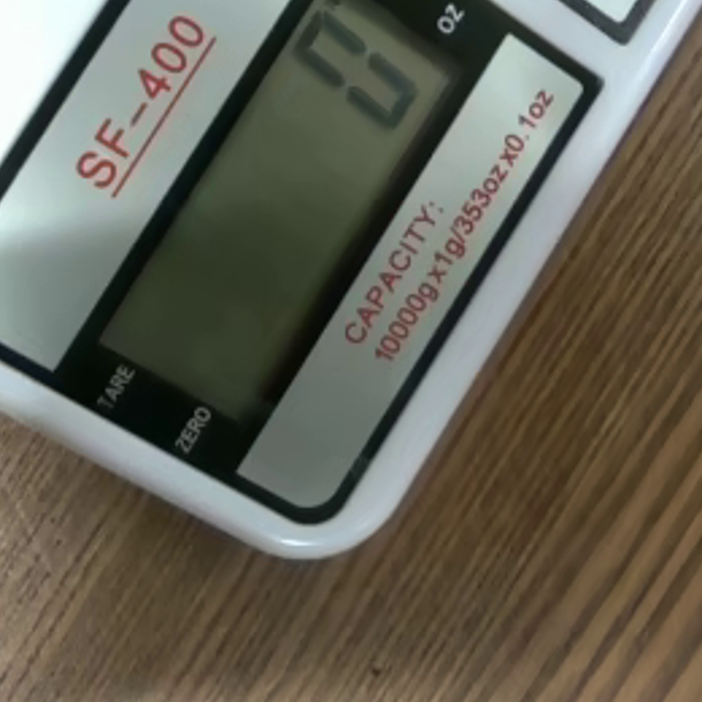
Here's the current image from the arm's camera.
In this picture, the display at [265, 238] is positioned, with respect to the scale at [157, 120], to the right.
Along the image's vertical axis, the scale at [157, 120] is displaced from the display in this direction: up.
